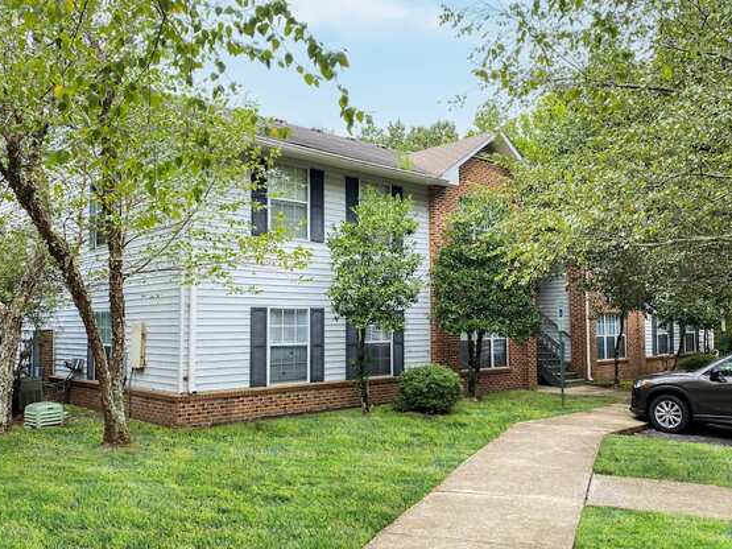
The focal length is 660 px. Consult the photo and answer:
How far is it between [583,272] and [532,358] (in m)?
2.62

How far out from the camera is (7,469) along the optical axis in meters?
7.90

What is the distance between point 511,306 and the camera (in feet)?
45.4

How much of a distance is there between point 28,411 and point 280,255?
5.46 meters

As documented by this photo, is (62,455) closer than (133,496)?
No

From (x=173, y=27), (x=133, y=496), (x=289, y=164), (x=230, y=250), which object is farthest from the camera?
(x=289, y=164)

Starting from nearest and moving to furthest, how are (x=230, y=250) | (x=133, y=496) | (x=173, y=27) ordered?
(x=173, y=27)
(x=133, y=496)
(x=230, y=250)

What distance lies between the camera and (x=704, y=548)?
5084 mm

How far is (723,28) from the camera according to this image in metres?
7.07

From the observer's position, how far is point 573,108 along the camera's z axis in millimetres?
8260

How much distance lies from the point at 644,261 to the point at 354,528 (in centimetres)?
1068

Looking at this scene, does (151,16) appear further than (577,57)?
No

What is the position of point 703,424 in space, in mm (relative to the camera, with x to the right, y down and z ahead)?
(5597, 2482, 10878)

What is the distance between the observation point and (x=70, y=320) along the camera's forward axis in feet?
49.5

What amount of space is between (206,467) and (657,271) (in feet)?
33.9

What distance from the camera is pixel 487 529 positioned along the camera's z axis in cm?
560

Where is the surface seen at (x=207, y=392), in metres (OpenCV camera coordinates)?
(-2.72, 2.03, 11.31)

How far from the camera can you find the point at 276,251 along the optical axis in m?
10.2

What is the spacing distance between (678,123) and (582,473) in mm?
4118

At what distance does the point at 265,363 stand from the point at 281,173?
362cm

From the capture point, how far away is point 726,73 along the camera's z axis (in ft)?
23.6

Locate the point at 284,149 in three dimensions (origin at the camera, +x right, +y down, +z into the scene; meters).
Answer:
(-1.51, -2.31, 12.20)

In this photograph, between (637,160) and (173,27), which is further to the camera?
(637,160)
